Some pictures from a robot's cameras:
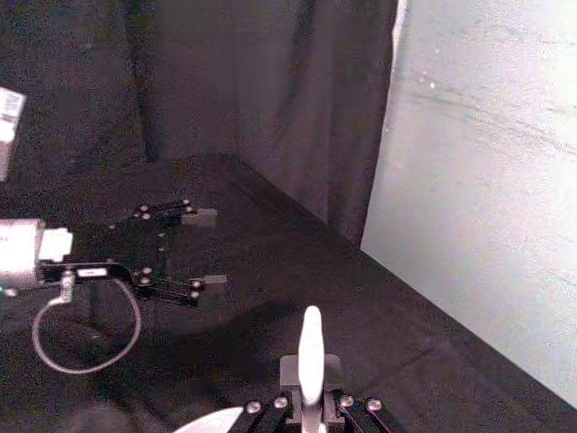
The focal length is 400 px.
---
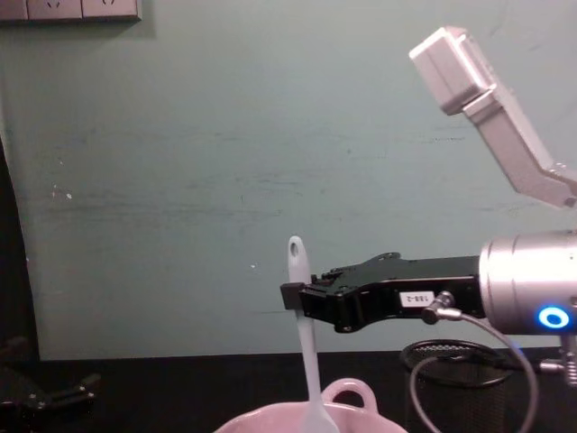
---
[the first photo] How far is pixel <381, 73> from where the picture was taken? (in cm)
About 79.1 cm

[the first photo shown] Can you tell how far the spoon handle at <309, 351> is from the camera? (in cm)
About 14.4 cm

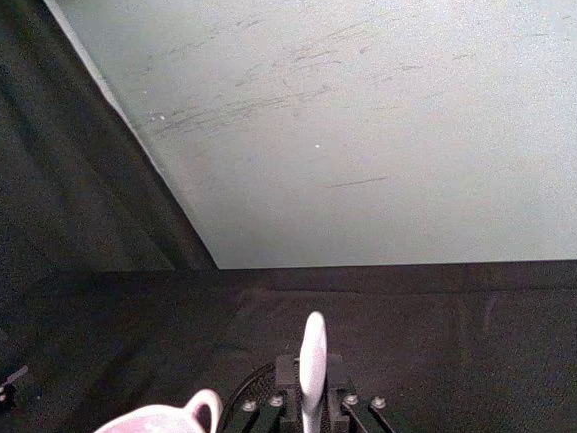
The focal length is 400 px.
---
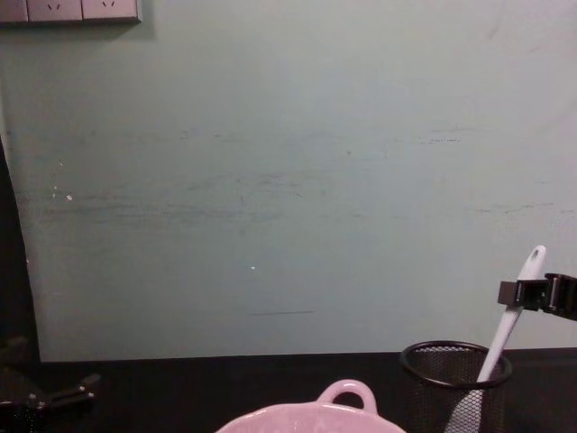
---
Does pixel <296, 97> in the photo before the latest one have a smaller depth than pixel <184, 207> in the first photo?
Nope

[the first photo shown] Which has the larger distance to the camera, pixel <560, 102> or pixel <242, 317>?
Pixel <560, 102>

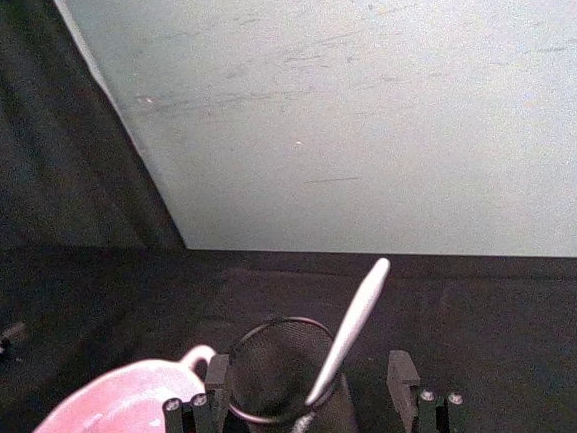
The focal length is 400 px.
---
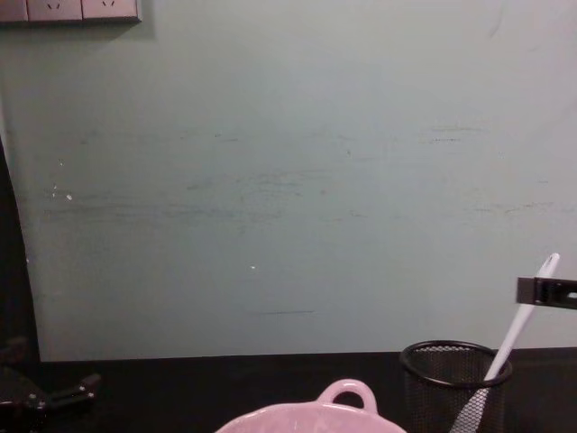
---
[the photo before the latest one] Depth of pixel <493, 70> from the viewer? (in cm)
About 61.3 cm

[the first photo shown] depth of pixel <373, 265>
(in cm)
About 54.8 cm

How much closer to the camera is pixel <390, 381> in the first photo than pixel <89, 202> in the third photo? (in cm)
50.4 cm

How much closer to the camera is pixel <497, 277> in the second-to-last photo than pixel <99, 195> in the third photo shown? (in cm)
48.3 cm

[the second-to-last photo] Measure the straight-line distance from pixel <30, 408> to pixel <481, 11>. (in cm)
About 79.1 cm

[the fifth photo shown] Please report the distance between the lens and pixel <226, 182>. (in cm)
About 93.3 cm

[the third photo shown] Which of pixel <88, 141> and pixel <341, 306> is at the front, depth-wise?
Pixel <341, 306>

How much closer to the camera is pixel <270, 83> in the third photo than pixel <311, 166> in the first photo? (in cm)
19.8 cm

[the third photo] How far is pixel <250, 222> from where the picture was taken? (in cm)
About 94.9 cm

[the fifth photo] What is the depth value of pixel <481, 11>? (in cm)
About 57.6 cm

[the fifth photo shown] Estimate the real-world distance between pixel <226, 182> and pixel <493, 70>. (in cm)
About 58.3 cm

